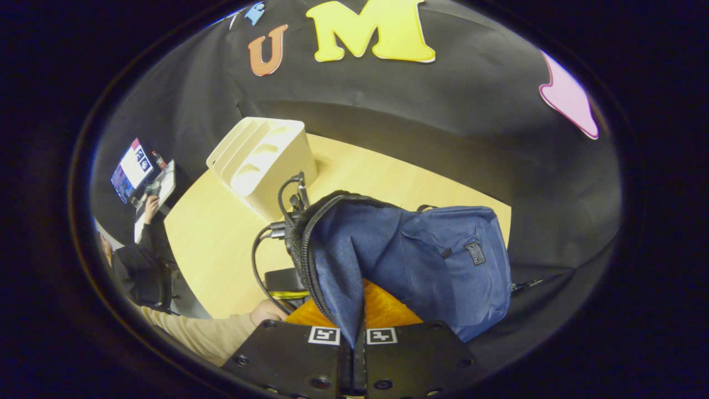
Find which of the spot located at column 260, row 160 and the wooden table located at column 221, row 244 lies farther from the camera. wooden table
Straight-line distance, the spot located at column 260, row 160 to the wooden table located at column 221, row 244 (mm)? 328
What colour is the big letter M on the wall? Yellow
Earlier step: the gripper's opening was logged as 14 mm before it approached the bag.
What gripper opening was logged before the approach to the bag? The logged gripper opening was 14 mm.
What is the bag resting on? A light wooden table
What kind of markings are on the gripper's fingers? Each finger has a square black-and-white marker on it.
